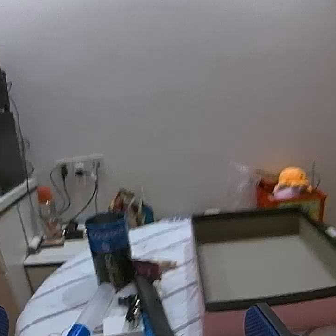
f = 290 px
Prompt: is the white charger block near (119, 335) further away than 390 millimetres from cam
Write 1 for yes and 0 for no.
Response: 0

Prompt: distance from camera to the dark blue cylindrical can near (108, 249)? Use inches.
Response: ~16.0 inches

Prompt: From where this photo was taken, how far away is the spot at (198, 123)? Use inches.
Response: ~55.7 inches

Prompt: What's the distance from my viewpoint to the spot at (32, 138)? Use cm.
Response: ~136.4 centimetres

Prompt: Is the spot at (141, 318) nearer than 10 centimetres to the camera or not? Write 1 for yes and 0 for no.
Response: 0

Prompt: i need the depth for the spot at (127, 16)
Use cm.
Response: ~130.0 centimetres

